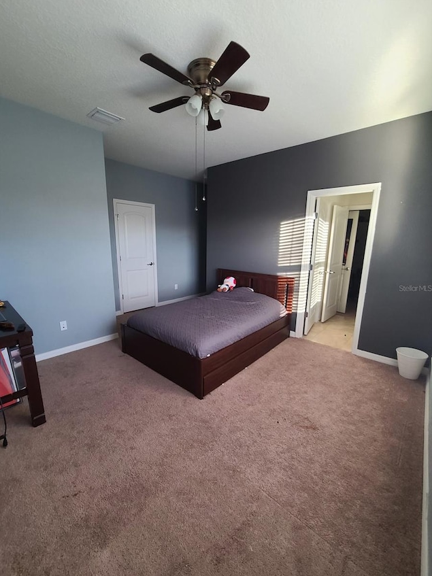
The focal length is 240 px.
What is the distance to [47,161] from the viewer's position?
2.53 meters

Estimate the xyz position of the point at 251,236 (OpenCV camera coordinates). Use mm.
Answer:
(580, -850, 3860)

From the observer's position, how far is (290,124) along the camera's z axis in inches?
103

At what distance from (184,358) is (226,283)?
75.9 inches

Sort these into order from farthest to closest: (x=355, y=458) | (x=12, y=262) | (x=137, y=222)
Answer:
(x=137, y=222) > (x=12, y=262) > (x=355, y=458)

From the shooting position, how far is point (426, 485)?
1.35m

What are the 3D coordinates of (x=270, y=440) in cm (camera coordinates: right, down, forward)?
(40, 111, 172)

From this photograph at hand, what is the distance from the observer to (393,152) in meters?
2.51

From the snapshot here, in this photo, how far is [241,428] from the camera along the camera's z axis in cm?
182

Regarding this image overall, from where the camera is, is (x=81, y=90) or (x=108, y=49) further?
(x=81, y=90)

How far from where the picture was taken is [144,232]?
4521 mm

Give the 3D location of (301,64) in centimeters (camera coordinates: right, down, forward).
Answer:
(63, -166, 175)

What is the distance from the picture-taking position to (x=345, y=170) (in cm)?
284

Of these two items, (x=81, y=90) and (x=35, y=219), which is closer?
(x=81, y=90)

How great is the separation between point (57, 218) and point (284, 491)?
323cm

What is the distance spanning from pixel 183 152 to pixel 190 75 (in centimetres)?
169

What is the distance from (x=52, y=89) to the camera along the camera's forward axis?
2.08m

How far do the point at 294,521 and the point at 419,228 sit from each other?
2776 millimetres

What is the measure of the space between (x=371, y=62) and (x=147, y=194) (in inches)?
145

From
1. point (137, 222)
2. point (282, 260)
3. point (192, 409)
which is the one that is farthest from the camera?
point (137, 222)

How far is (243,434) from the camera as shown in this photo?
1.77 metres

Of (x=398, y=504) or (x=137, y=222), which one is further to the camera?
(x=137, y=222)

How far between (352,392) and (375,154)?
2.55 meters
